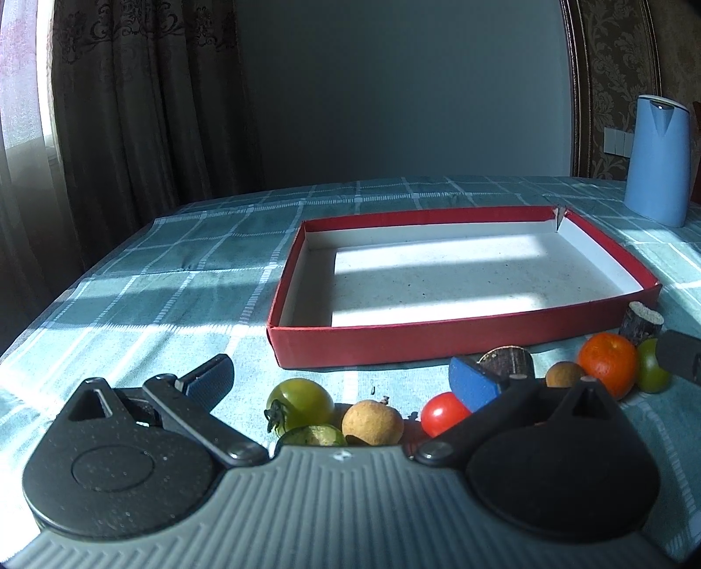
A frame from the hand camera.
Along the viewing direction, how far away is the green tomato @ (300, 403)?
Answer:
5.8 in.
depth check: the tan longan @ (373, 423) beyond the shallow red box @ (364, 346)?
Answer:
Nope.
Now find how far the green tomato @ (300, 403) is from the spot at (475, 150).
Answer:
44.6 in.
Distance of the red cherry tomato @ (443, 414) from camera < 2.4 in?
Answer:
Nope.
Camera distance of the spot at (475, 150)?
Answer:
40.5 in.
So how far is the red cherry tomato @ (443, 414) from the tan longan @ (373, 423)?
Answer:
1.3 in.
